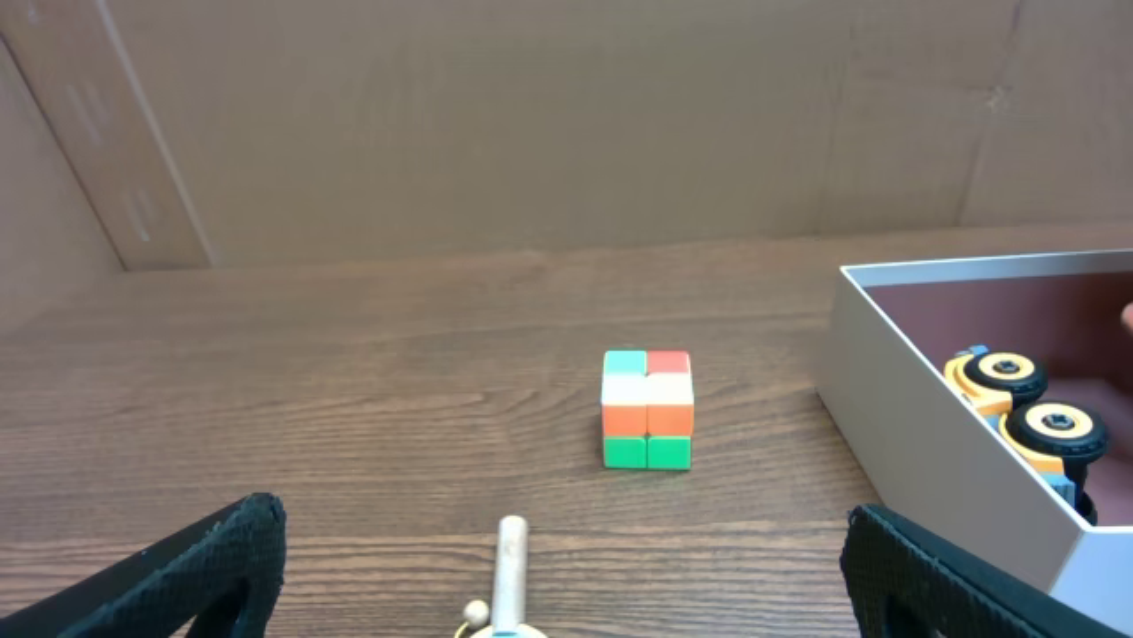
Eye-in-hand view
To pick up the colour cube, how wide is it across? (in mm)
48mm

